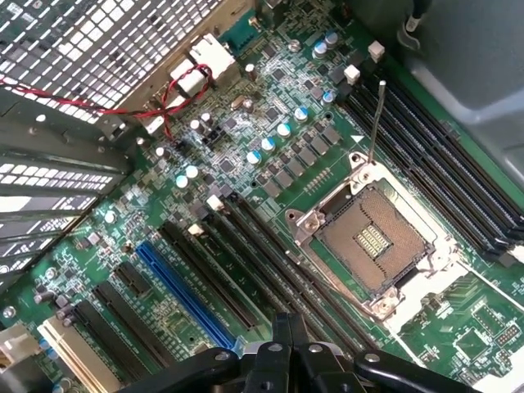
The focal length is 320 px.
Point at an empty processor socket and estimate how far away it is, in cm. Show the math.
Location: (372, 246)
Endpoints: (343, 207), (405, 273)
Size in the image = sqrt((405 - 343)**2 + (273 - 207)**2) = 91 px
Real size ~ 5.9 cm
Distance = focal length * real size / size in the image = 320 * 5.9 / 91 = 20.7 cm
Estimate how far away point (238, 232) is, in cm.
21.6
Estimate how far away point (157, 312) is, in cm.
22.1
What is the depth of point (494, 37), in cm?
14.5
